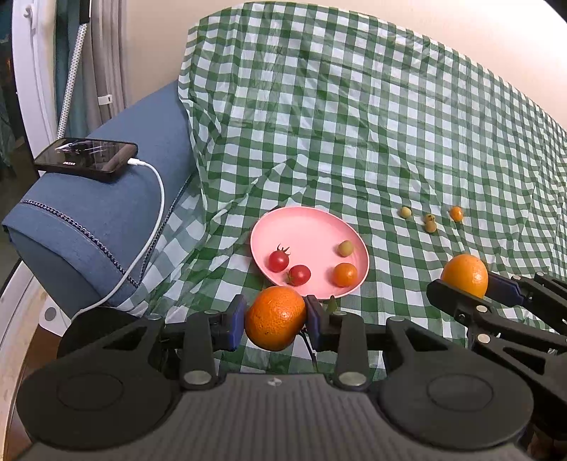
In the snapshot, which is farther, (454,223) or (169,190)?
(454,223)

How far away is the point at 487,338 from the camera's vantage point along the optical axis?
0.087m

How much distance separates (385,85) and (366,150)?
0.732 ft

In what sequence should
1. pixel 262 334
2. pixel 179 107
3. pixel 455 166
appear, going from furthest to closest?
pixel 455 166 > pixel 179 107 > pixel 262 334

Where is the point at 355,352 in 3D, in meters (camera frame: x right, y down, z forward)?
(0.024, 0.035, 0.071)

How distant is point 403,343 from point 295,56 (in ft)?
2.455

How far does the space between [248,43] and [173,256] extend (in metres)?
0.604

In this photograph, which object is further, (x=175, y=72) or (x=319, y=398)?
(x=175, y=72)

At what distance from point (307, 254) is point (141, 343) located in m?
0.384

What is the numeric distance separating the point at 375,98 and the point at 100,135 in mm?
678

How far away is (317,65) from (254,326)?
71.8 centimetres

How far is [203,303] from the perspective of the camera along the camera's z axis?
34.8 cm

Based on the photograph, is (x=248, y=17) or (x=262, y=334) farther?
(x=248, y=17)

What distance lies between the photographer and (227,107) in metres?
0.595

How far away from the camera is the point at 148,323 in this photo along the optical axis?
87mm

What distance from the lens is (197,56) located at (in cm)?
53.4

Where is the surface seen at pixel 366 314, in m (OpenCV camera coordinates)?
(0.139, 0.119, 0.376)

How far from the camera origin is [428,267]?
458 mm

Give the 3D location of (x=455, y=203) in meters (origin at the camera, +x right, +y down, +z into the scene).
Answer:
(0.504, -0.093, 0.611)

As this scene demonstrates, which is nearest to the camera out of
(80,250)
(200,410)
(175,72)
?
(200,410)

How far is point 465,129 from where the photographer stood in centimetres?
62.0

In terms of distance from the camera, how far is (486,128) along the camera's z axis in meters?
0.608

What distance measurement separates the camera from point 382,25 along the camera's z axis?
0.548 meters
